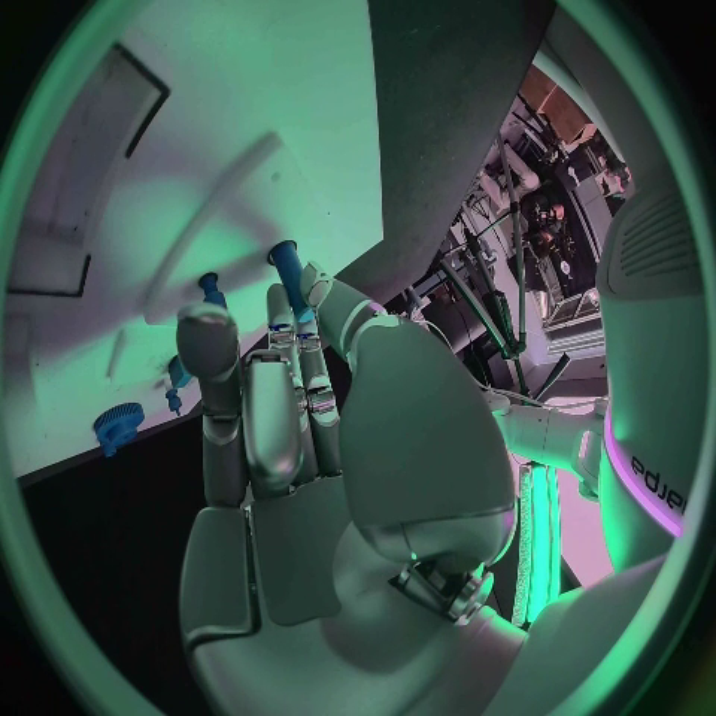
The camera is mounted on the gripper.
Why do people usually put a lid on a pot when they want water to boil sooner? A lid traps heat and steam, so the water warms up faster.
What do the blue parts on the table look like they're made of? They look like they're made of plastic.
What's the 3D distance the surface at (245,181) to the small blue peg @ (287,269)? 5.2 cm.
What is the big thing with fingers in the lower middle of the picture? It is a robotic hand.
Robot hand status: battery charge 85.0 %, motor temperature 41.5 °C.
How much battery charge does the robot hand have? The robot hand's battery charge is 85.0 %.
Tell which is farther away: the surface at (403,203) or the small blue peg @ (287,269). The surface at (403,203).
Compute the depth of the surface at (248,279) in camera coordinates. 12.9 cm.
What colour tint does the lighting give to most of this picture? Most of the picture has a green tint, with some pinkish-purple areas.
Let me know the depth of the surface at (355,281). 29.0 cm.
